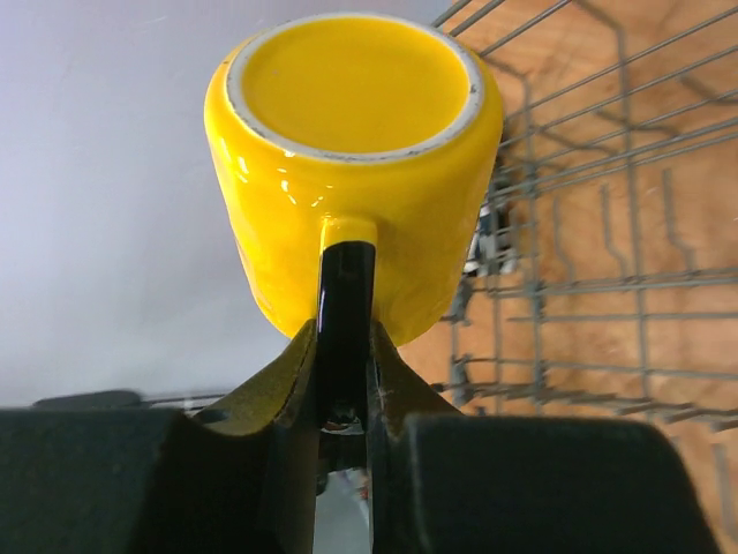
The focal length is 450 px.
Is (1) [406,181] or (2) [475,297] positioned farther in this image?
(2) [475,297]

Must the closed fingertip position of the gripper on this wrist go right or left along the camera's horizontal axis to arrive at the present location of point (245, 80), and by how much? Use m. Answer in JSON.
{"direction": "left", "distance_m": 0.025}

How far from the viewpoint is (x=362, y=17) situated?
132 millimetres

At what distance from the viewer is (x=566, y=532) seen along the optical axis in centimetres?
2.9

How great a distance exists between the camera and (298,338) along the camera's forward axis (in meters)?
0.12

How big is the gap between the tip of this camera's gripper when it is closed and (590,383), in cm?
32.1

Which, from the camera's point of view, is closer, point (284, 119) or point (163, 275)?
point (284, 119)

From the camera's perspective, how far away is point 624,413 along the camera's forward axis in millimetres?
355

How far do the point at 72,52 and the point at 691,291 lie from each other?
633mm

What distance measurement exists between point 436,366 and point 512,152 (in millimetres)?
265

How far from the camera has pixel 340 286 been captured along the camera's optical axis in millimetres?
105

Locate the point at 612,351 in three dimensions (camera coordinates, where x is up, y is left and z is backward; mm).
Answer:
(-65, -208, -374)

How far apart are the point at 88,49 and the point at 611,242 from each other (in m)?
0.57

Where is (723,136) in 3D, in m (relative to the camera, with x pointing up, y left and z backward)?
(0.096, -0.250, -0.309)

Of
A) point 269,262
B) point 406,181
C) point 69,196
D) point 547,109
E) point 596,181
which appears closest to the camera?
point 406,181

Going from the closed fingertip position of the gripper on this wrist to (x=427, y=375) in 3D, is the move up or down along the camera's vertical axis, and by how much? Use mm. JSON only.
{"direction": "down", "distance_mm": 109}

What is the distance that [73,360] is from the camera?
0.72 metres

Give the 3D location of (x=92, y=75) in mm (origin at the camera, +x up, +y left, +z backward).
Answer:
(225, 309, -503)

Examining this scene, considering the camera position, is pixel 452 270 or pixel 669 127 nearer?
pixel 452 270

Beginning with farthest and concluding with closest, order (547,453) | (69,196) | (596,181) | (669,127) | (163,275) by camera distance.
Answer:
(163,275)
(69,196)
(596,181)
(669,127)
(547,453)

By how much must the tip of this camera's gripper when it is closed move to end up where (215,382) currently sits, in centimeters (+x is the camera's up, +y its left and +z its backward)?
(-19.7, 29.4, -74.4)

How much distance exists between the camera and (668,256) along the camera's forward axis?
0.34 m

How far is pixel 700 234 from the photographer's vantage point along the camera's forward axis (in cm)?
32.5

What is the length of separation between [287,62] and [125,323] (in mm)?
717

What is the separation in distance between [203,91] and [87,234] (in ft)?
0.83

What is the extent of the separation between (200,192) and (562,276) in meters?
0.49

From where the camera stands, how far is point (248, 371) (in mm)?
915
